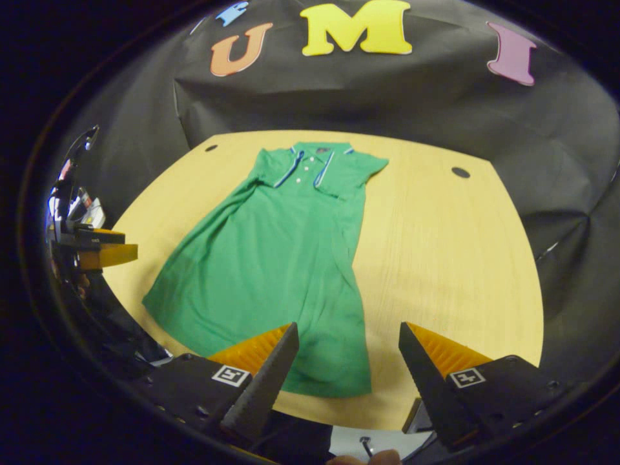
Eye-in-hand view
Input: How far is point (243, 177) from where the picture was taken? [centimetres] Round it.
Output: ~47 centimetres
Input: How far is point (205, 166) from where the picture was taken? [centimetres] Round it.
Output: ~56 centimetres
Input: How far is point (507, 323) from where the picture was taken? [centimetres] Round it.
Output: ~16 centimetres
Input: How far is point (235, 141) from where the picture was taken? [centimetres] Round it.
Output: ~69 centimetres
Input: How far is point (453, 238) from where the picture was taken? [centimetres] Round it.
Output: ~28 centimetres
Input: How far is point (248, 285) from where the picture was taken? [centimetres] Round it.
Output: ~27 centimetres
